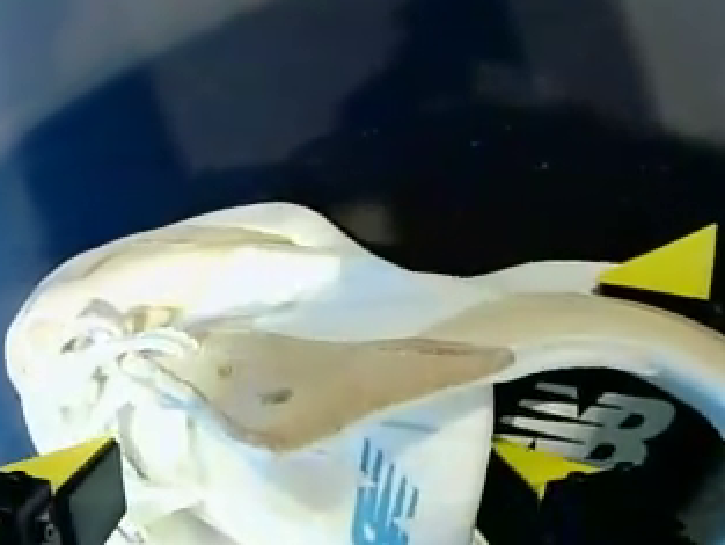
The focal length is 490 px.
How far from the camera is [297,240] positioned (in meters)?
0.17

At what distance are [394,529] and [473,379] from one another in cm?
3.4

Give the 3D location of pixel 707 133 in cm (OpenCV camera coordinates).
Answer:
(12.4, -4.7, 13.7)

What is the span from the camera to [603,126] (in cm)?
14.9

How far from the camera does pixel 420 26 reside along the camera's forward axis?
161 mm

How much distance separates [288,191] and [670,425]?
0.16 metres

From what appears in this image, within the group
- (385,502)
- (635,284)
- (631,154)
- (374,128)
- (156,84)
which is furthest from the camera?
(156,84)

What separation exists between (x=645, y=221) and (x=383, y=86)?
10.5 cm

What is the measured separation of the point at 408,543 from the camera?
0.08 m

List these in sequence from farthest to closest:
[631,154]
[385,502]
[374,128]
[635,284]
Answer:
[374,128] → [631,154] → [635,284] → [385,502]

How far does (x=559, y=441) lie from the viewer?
0.13m

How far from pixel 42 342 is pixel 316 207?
0.11 m

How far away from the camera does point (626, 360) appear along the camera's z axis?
0.280 feet

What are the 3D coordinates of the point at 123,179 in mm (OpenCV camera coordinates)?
(-112, -44, 210)

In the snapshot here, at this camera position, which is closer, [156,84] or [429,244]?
[429,244]

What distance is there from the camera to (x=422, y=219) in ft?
0.56

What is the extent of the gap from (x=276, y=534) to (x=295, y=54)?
164mm

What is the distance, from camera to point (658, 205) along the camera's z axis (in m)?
0.15

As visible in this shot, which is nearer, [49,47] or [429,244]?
[429,244]

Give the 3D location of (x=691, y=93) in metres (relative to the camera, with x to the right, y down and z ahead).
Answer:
(0.118, -0.060, 0.136)

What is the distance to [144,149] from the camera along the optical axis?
0.20 m

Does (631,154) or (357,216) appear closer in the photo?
(631,154)
